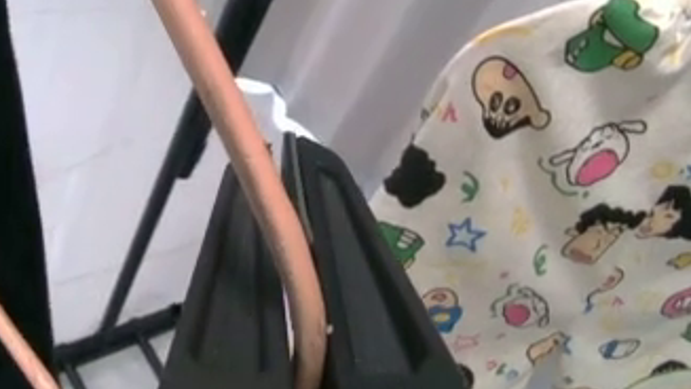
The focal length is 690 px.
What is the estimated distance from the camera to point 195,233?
1.417 m

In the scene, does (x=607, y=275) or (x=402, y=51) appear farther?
(x=402, y=51)

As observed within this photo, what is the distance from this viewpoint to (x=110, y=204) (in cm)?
135.8

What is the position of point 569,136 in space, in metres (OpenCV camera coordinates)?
(0.136, -0.037, 0.456)

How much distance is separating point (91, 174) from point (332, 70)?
58.0 centimetres

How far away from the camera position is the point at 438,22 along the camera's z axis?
133.8cm

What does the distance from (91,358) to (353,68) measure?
31.67 inches

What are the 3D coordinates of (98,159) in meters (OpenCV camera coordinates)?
(-0.534, -0.076, 1.414)

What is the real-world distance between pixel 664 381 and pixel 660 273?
0.456 feet

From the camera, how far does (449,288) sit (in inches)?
21.30

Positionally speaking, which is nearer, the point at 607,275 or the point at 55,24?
the point at 607,275

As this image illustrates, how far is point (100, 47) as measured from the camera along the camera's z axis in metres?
1.636

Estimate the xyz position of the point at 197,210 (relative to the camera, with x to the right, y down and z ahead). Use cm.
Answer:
(-32.2, 3.3, 145.7)

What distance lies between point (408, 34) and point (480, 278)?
3.052 ft

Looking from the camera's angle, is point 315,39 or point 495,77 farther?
point 315,39

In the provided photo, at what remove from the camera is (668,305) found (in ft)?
1.837

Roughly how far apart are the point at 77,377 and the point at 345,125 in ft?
2.570

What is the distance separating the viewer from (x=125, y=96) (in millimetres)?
1565

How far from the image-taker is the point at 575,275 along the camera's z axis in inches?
21.01

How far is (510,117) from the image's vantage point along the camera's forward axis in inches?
17.81

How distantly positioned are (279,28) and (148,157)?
1.481 ft
